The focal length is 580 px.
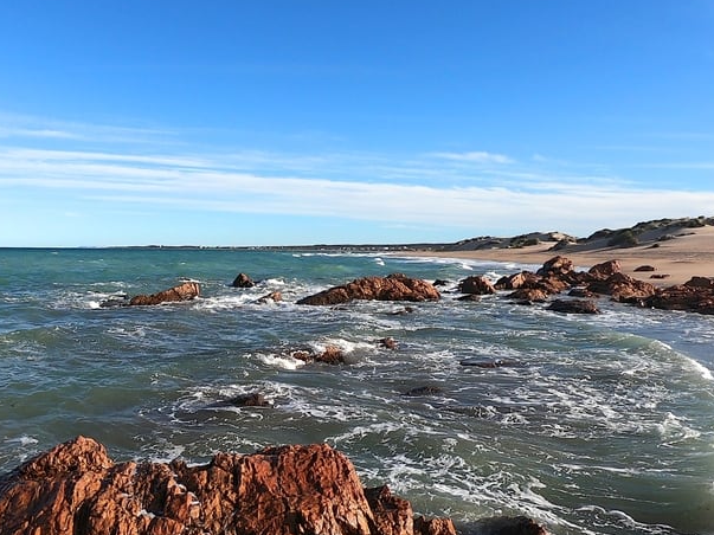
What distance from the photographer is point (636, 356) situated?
62.3 feet

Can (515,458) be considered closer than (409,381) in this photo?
Yes

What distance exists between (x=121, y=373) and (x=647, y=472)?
12.2 meters

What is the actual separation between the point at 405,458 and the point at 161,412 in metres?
5.37

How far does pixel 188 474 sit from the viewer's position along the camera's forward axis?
655cm

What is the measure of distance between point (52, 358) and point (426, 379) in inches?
436

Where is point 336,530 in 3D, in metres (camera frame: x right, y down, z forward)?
(-0.22, 2.86, 6.11)

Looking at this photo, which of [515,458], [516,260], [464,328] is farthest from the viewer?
[516,260]

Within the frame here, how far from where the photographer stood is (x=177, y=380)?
14.5 meters

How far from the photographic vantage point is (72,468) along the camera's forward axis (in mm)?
7191

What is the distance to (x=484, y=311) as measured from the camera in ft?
101

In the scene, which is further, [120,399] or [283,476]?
[120,399]

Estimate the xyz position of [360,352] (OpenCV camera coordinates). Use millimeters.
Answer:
(56, 2825, 19008)

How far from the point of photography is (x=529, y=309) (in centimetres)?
3205

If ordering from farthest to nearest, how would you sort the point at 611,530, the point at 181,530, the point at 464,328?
the point at 464,328 > the point at 611,530 > the point at 181,530

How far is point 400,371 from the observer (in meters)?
16.5

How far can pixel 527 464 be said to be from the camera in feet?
32.6

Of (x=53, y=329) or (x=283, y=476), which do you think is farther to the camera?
(x=53, y=329)

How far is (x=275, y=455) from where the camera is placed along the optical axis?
7.03 m

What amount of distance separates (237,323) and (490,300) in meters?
17.1

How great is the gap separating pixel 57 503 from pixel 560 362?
15.4m

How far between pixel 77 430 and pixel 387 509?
23.1 feet

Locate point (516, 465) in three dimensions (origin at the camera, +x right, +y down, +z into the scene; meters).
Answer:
(2.61, 3.33, 9.87)
